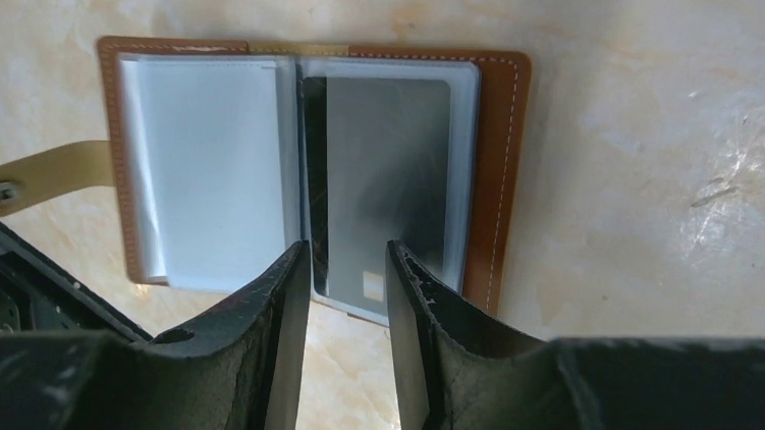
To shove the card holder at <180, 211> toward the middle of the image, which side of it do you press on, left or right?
Left.
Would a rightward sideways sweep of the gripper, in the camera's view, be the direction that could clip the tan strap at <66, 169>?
No.
